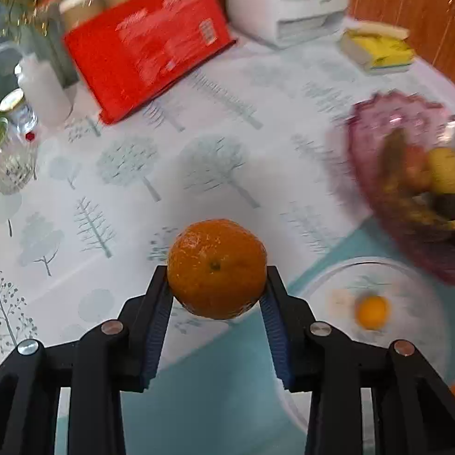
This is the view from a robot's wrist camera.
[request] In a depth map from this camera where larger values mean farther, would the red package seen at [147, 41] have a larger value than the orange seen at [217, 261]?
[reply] yes
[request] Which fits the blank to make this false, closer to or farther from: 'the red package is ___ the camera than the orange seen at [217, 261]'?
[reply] closer to
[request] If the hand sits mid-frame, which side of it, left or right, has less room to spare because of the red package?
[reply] left
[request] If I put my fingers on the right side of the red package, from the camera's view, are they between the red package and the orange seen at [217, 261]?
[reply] yes
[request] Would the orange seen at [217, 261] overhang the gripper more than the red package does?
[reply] no
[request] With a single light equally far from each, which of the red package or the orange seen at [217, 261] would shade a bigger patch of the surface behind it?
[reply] the red package
